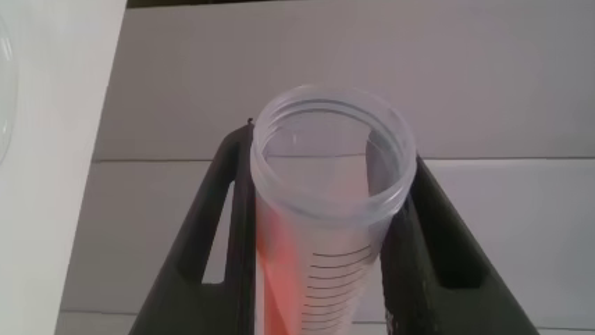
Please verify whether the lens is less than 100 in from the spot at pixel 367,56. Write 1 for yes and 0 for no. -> 1
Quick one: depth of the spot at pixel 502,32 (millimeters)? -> 1103 mm
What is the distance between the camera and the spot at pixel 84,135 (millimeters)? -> 347 mm
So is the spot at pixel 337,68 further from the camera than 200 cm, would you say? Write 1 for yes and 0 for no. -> 0
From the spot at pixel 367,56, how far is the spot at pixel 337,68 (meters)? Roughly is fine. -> 0.08 m
